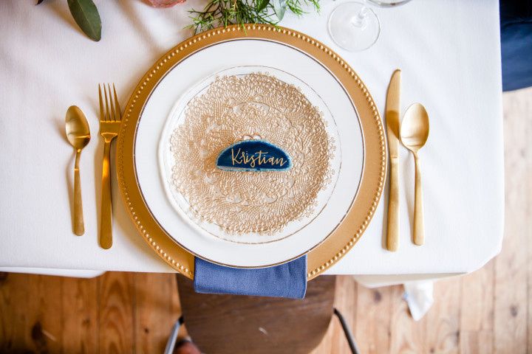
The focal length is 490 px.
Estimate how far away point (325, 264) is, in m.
0.600
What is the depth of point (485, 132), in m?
0.636
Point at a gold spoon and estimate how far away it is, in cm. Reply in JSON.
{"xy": [414, 144], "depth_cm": 61.3}
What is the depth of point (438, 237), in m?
0.630
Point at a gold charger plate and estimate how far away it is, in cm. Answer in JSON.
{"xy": [355, 95], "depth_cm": 59.7}
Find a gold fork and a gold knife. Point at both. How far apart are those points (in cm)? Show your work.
Gold fork: pixel (107, 135), depth ≈ 60.7 cm
Gold knife: pixel (393, 158), depth ≈ 60.7 cm
Gap in the image plane ≈ 35.8 cm
Depth gap = 60.7 - 60.7 = 0.0 cm
Total distance = √(gap in the image plane² + depth gap²) = √(35.8² + 0.0²) = 35.8 cm
